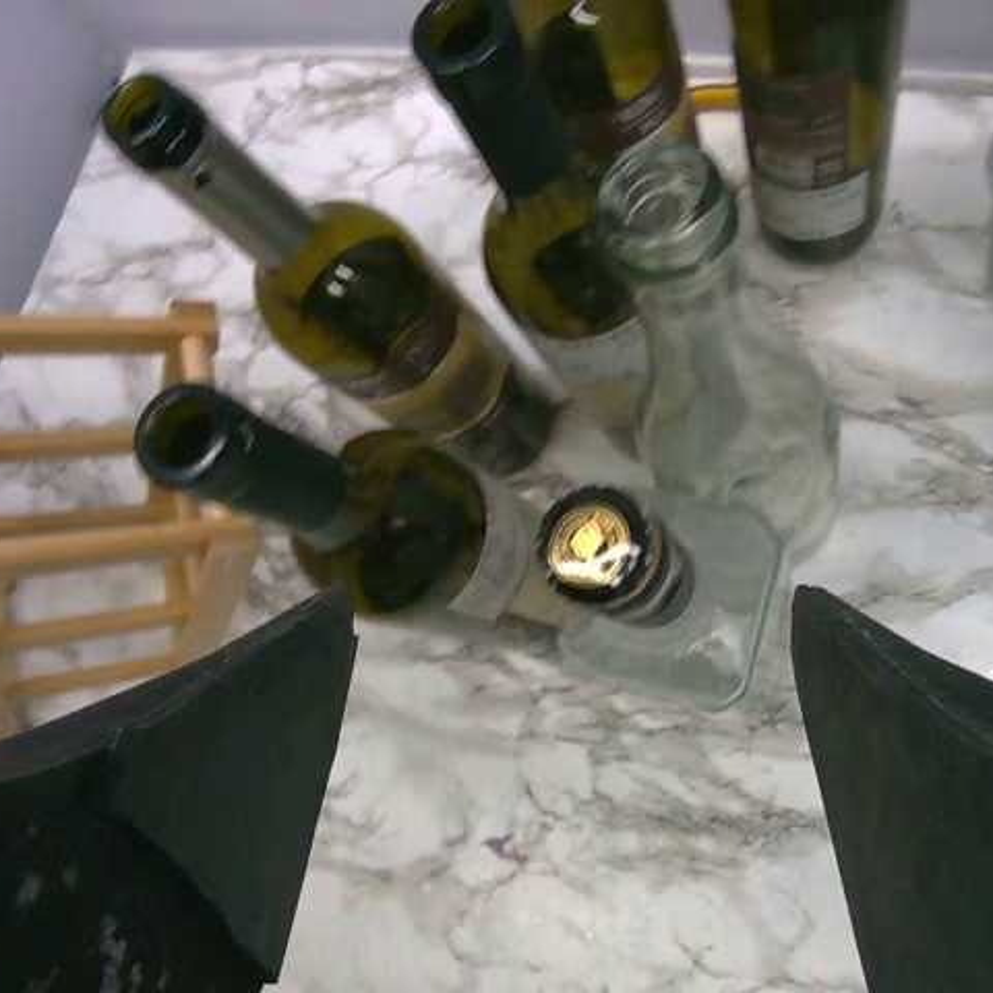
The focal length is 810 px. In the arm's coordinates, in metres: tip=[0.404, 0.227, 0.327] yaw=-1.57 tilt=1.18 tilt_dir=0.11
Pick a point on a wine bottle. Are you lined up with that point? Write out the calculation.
Wine bottle: at (400, 526)
Where the gripper would land if it went straight down: (678, 666)
Gap right in the image ≈ -0.091 m
Gap up in the image ≈ 0.048 m
Image right, in the arm's axes = (cos(yaw), sin(yaw)) = (cos(-1.57), sin(-1.57)) = (0.001, -1.000)
Image up, in the arm's axes = (-sin(yaw), cos(yaw)) = (1.000, 0.001)
Move = gap right × image right + gap up × image up = -0.091 × (0.001, -1.000) + 0.048 × (1.000, 0.001) = (0.048, 0.091) m
Goal = tip + move = (0.404, 0.227) + (0.048, 0.091) = (0.452, 0.318) m
Length of the move = √(0.048² + 0.091²) = 0.103 m
Lined up (within 0.02 m)? 0.103 ≥ 0.02, so no
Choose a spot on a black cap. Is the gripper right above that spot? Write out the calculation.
Black cap: at (468, 46)
Where the gripper would land if it went straight down: (678, 666)
Gap right in the image ≈ -0.031 m
Gap up in the image ≈ 0.152 m
Image right, in the arm's axes = (cos(yaw), sin(yaw)) = (cos(-1.57), sin(-1.57)) = (0.001, -1.000)
Image up, in the arm's axes = (-sin(yaw), cos(yaw)) = (1.000, 0.001)
Move = gap right × image right + gap up × image up = -0.031 × (0.001, -1.000) + 0.152 × (1.000, 0.001) = (0.152, 0.031) m
Goal = tip + move = (0.404, 0.227) + (0.152, 0.031) = (0.556, 0.258) m
Length of the move = √(0.152² + 0.031²) = 0.155 m
Lined up (within 0.02 m)? 0.155 ≥ 0.02, so no
